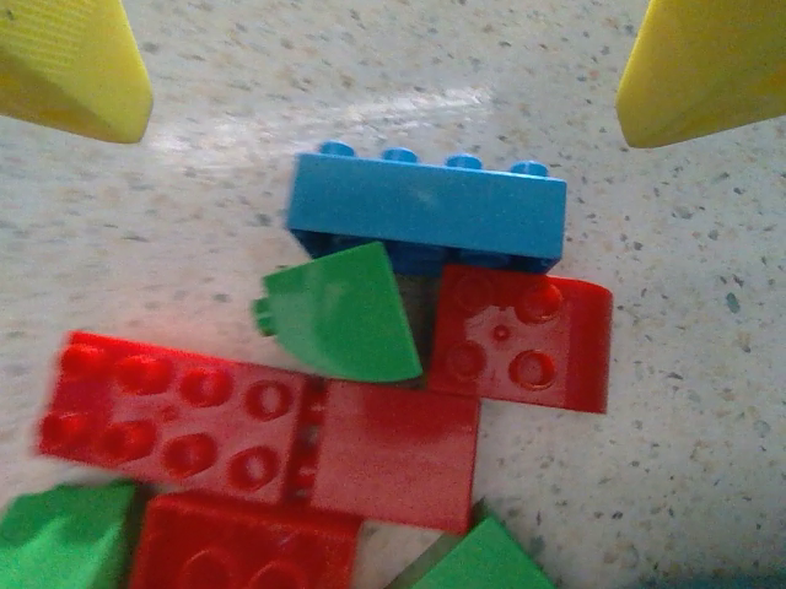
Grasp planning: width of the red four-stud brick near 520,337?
approximately 3 centimeters
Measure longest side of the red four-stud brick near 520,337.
approximately 4 centimeters
